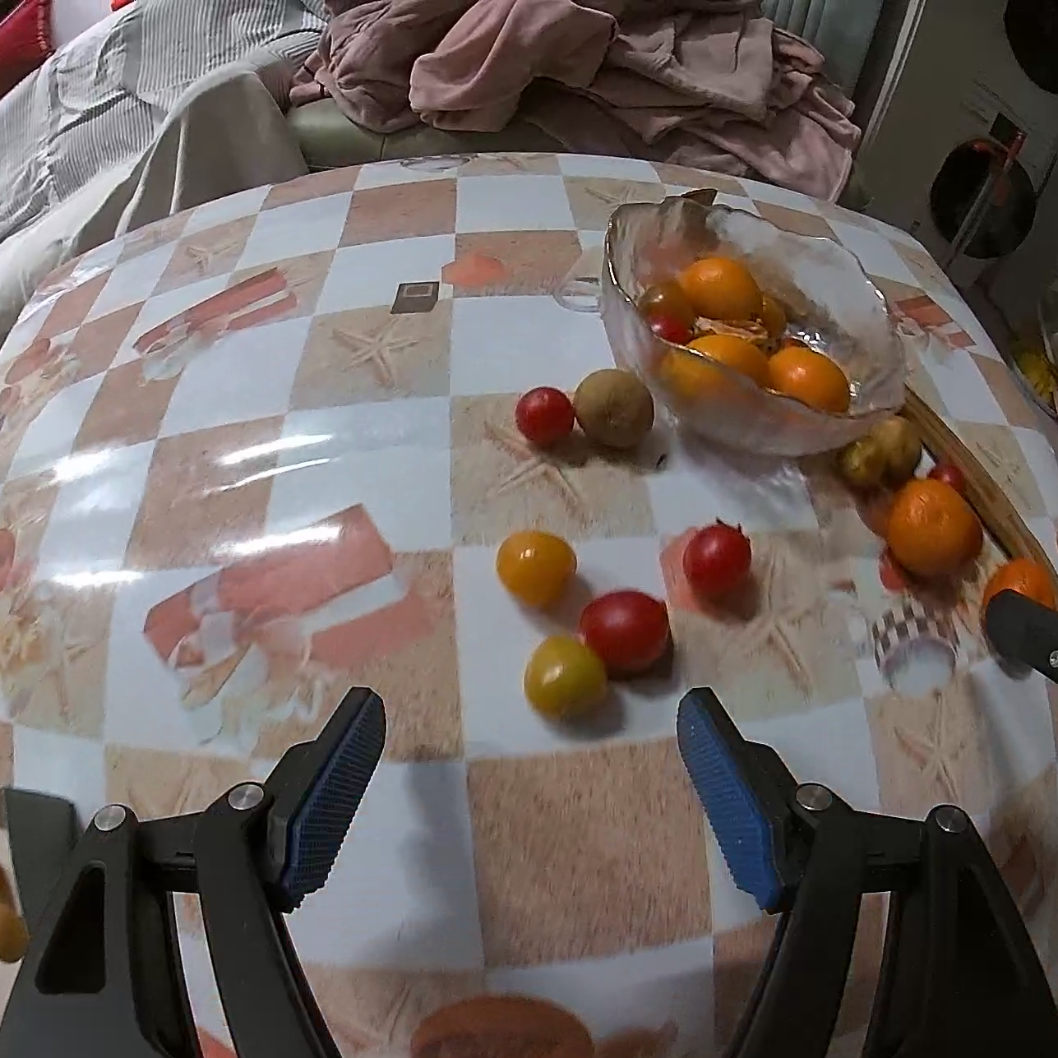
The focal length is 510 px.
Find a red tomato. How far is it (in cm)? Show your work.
Pixel: (623, 625)
Edges: (579, 631), (669, 631)
Size in the image = 669 − 579 = 90 px
True size ≈ 2.4 cm
Distance = focal length × true size / size in the image = 510 × 2.4 / 90 = 13.6 cm
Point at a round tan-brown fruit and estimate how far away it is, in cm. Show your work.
Pixel: (614, 406)
Edges: (591, 373), (637, 442)
Size in the image = √((637 − 591)² + (442 − 373)²) = 83 px
True size ≈ 2.8 cm
Distance = focal length × true size / size in the image = 510 × 2.8 / 83 = 17.2 cm
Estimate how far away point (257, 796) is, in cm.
7.0
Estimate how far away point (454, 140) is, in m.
0.532
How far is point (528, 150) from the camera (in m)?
0.534
